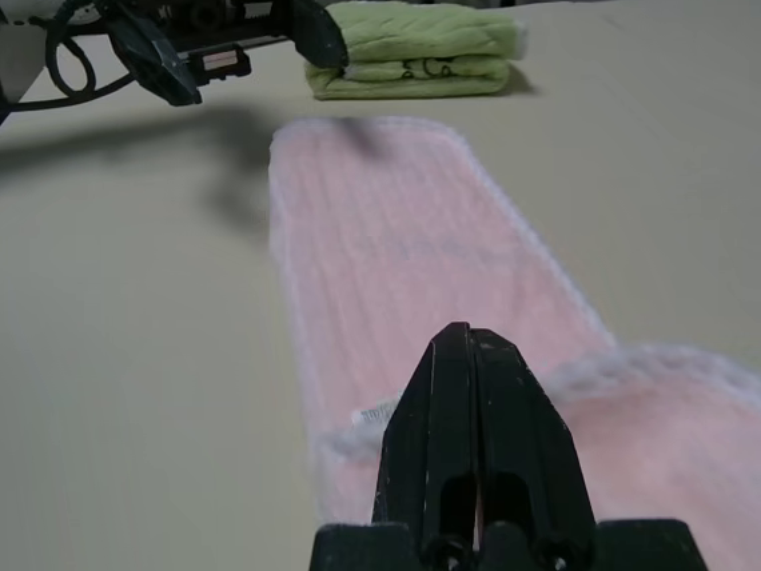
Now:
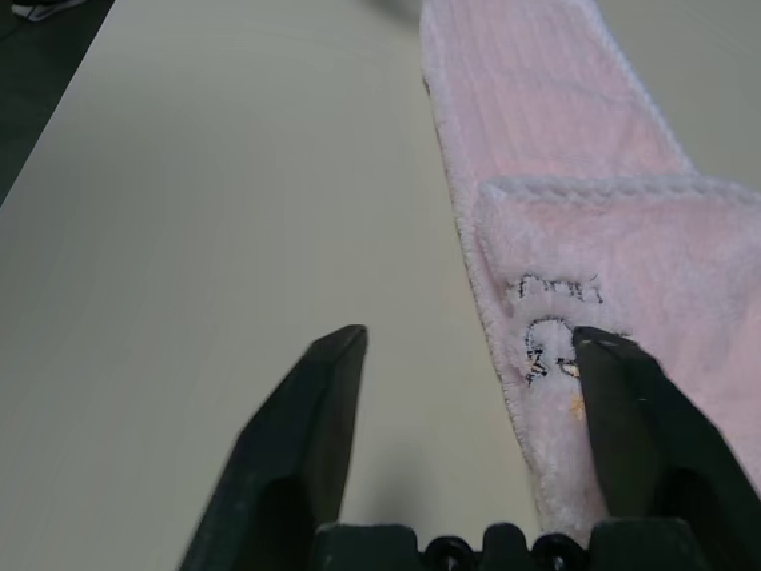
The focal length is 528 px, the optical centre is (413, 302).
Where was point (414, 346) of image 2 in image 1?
out of view
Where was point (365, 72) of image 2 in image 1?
[200, 275]
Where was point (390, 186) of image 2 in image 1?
[217, 442]
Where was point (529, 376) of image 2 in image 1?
out of view
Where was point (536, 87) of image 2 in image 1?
[401, 255]
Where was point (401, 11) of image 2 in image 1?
[251, 185]
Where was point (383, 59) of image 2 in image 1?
[225, 251]
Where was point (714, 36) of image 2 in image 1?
[599, 141]
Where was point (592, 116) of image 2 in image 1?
[471, 280]
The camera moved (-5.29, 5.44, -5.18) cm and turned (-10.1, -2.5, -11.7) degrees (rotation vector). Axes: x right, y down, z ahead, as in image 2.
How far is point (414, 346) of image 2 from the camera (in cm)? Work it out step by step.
Same point in image 1: out of view, so can't triangulate
Depth by eye ≈ 18.4 cm
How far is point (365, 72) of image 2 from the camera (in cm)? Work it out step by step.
Same point in image 1: (200, 275)
Lens distortion: small
Without the rotation = (200, 275) rotated by (10.1, 2.5, 11.7) degrees = (239, 140)
Parallax in x = 239 - 365 = -126 px
Pixels from centre = 239 - 413 = -174 px
Depth = (focal length * move right - pixels from centre * move ahead) / parallax = (528 * (-5.29) - (-174) * (-5.18)) / (-126) = (-2793.12 - 901.32) / (-126) = -3694.44 / (-126) = 29.3 cm
